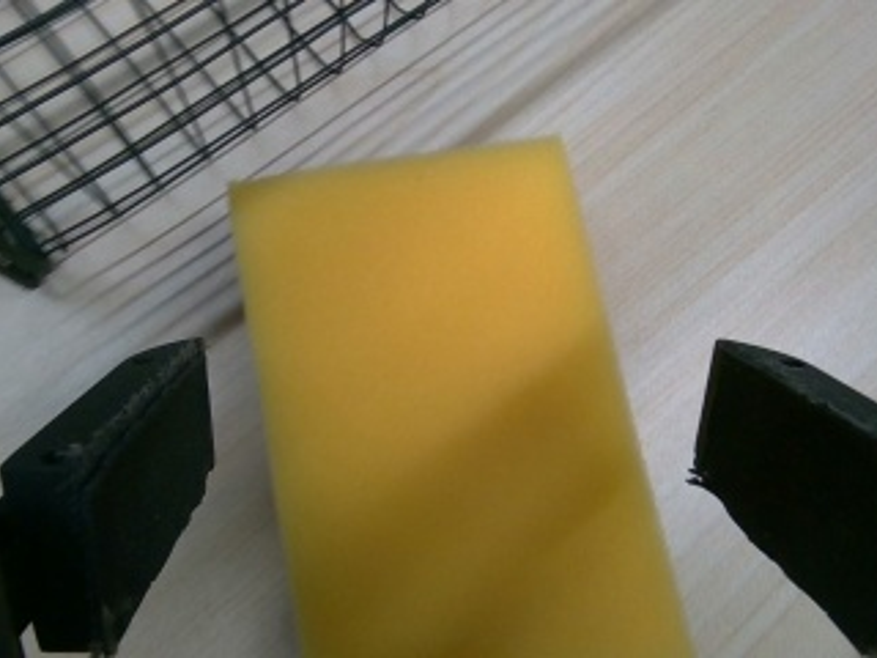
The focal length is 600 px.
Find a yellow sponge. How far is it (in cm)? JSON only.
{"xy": [470, 519], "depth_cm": 10.9}
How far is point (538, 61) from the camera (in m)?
0.159
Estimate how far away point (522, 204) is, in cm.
12.1
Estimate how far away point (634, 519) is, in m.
0.113
